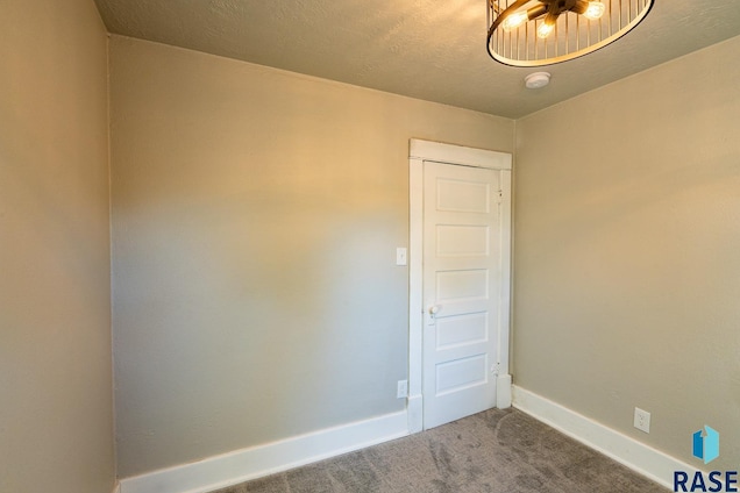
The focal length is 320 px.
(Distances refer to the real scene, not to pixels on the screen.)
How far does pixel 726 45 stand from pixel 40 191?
114 inches

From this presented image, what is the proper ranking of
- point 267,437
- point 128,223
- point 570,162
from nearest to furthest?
1. point 128,223
2. point 267,437
3. point 570,162

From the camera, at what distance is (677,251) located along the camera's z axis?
1.74 metres

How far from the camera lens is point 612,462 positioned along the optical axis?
6.42ft

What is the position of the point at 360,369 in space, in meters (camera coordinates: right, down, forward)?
(-0.06, 0.81, 2.12)

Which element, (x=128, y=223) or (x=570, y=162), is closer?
(x=128, y=223)

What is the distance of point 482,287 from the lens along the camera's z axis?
256 centimetres

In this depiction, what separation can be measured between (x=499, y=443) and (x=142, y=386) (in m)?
2.18

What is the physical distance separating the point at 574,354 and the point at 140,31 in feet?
10.4

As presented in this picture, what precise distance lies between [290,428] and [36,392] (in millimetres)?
1351

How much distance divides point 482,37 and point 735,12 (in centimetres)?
104

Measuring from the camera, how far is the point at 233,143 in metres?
1.79

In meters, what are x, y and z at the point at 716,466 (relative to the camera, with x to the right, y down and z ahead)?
(1.74, 1.11, 1.61)

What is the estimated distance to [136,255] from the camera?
5.26 ft

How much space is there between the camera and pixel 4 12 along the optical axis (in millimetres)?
740

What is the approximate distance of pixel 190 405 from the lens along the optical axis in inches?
67.7

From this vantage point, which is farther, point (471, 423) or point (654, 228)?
point (471, 423)

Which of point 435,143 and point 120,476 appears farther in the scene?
point 435,143

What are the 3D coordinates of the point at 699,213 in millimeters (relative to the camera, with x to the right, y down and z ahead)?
(1720, -173, 1670)

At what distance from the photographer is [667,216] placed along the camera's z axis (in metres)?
1.79

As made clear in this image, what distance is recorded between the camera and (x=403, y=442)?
7.10ft

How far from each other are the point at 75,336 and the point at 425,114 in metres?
2.24

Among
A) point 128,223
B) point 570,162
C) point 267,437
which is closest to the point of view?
point 128,223
